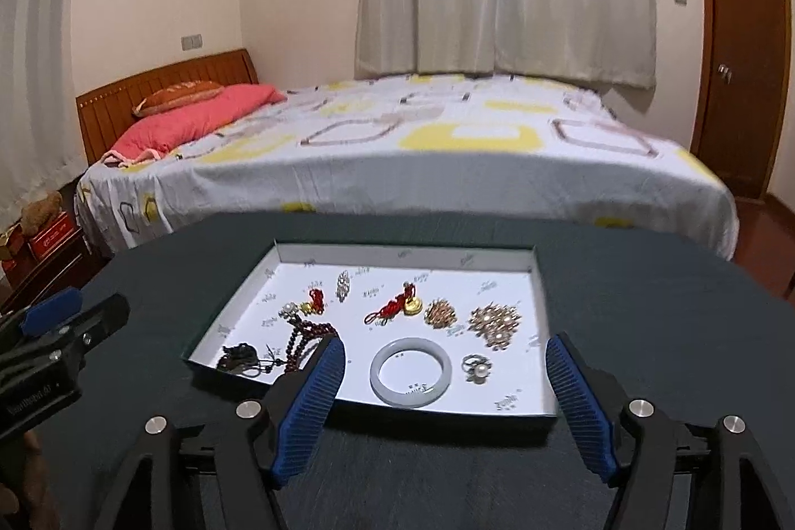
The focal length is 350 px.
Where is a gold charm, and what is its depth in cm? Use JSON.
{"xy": [494, 321], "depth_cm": 33.0}
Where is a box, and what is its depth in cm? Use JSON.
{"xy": [466, 277], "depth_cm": 38.8}
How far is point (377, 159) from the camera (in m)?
0.58
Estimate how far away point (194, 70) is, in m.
1.38
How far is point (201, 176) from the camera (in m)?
0.66
